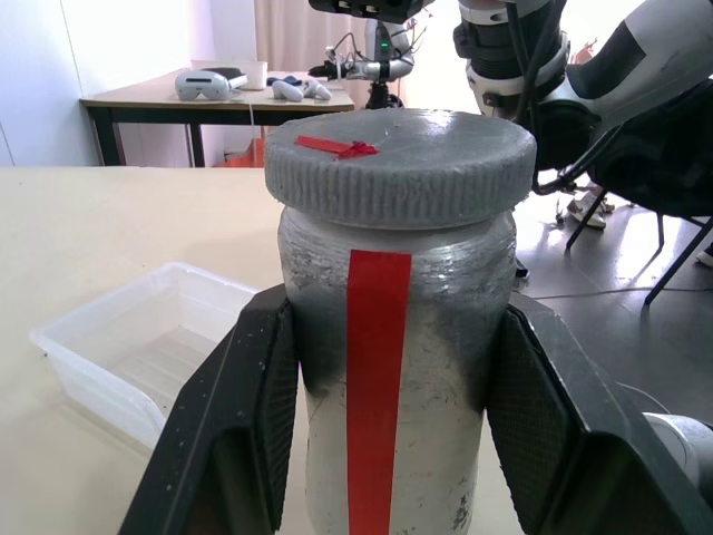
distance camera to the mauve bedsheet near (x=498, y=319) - no mauve bedsheet in this image
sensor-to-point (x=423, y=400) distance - 3.0 inches
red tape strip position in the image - (x=375, y=378)
